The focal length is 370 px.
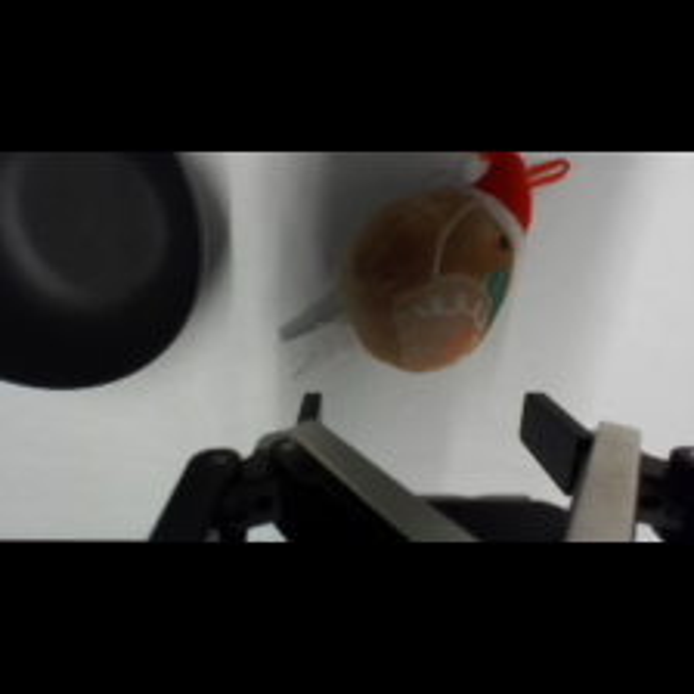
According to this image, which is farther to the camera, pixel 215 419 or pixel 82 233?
pixel 215 419

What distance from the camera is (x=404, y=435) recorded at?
30.7cm

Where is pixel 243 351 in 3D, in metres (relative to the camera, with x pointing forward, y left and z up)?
(0.277, 0.078, 0.000)

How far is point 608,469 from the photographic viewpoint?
91 millimetres

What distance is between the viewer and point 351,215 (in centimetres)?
24.7

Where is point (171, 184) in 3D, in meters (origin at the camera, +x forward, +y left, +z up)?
(0.230, 0.108, 0.103)

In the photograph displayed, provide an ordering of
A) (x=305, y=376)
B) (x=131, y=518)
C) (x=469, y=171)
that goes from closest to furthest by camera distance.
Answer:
(x=469, y=171) → (x=305, y=376) → (x=131, y=518)

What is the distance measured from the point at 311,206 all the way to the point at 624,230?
214 mm

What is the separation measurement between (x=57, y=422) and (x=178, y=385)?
0.103 meters

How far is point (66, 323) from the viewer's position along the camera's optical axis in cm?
25.1

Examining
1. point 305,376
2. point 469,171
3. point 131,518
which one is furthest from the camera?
point 131,518

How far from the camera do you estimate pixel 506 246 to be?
194 mm

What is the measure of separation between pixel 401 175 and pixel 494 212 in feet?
0.247

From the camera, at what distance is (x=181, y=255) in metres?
0.245

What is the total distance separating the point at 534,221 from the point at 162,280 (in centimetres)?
25.4

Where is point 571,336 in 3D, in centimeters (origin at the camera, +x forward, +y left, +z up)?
(28.1, -16.8, 1.2)

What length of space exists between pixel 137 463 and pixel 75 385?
11.7 centimetres

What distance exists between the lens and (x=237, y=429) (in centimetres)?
30.0

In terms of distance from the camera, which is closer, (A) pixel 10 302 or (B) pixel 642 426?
(A) pixel 10 302

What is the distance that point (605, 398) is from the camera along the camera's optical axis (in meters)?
0.300

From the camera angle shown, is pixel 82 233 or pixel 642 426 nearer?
pixel 82 233

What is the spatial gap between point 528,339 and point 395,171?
0.508 ft

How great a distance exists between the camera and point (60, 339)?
24.4 centimetres
